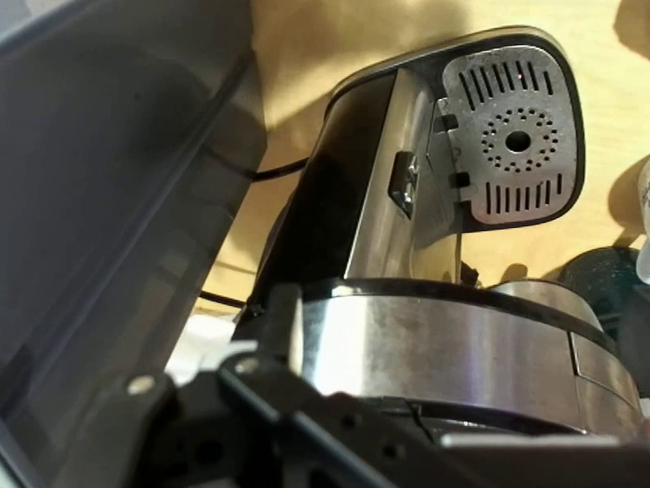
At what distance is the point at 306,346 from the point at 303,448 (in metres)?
0.15

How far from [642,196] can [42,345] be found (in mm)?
419

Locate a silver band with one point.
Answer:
(439, 345)

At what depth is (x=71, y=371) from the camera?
0.841ft

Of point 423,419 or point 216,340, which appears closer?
point 423,419

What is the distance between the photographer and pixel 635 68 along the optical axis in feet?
1.36

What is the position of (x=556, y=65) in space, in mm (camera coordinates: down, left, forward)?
(-124, -161, 405)

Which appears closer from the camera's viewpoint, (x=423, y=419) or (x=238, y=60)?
(x=423, y=419)

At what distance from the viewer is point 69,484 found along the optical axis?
0.09 metres

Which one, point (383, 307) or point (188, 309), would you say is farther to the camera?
point (188, 309)

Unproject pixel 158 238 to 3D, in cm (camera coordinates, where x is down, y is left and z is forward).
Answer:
(-0.3, 9.1, 32.7)

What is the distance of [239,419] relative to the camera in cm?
11.1

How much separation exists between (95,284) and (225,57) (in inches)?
7.93

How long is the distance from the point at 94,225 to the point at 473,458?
21.3 cm

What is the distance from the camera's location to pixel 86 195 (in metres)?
0.25

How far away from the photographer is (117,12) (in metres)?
0.26

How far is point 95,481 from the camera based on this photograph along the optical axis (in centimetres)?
8.7

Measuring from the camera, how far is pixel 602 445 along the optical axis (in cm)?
9.4
